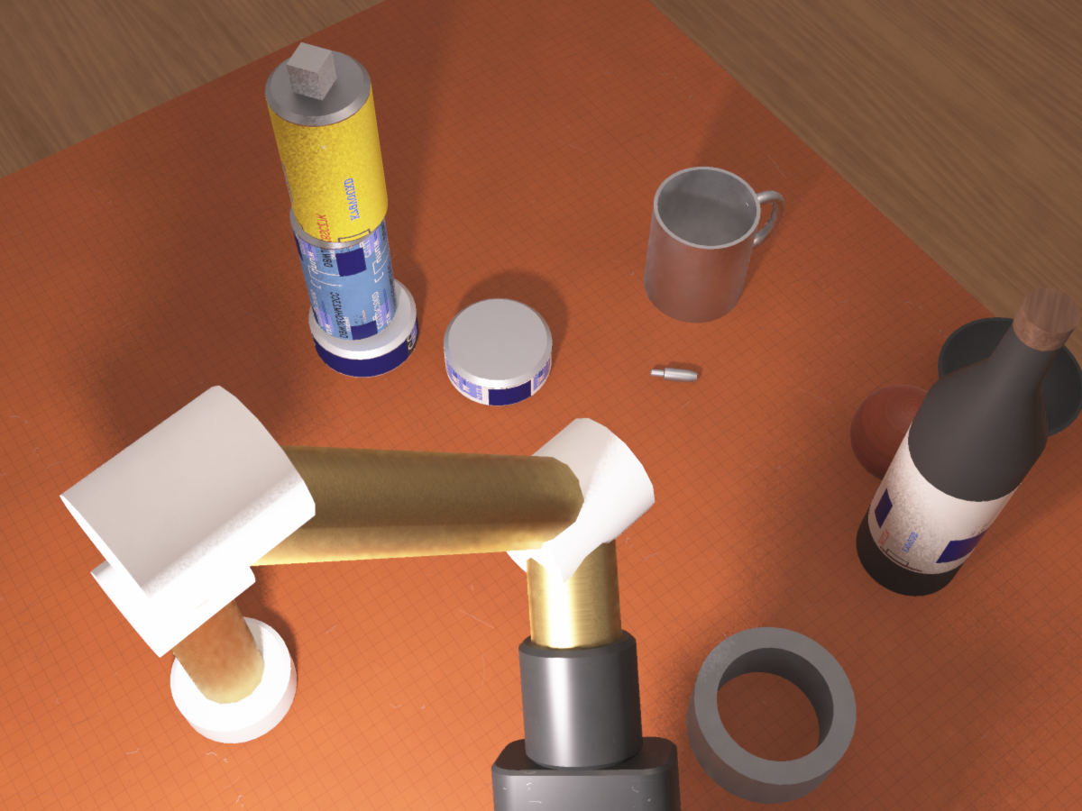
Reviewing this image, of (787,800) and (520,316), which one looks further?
(520,316)

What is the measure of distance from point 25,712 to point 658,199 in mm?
591

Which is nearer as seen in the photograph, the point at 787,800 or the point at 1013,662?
the point at 787,800

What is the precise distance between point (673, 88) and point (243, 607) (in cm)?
61.7

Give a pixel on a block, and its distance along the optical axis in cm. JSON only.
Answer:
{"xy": [311, 71], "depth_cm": 76.4}

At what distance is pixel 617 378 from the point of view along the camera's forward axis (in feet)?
3.315

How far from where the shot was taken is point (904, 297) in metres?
1.054

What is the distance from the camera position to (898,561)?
2.891ft

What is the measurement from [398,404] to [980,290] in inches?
51.56

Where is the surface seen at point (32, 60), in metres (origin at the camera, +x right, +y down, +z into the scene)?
(-0.907, -0.615, 2.255)

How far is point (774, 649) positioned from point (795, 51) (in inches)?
65.95

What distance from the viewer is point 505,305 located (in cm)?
100.4

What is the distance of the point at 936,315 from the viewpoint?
104.5 cm

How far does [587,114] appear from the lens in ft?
3.803

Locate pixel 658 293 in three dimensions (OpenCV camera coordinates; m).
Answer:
(0.096, -0.091, 1.029)

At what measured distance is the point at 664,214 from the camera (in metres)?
1.024

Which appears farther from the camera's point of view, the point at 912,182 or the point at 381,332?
the point at 912,182

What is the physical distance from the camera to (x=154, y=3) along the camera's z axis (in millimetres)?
2336
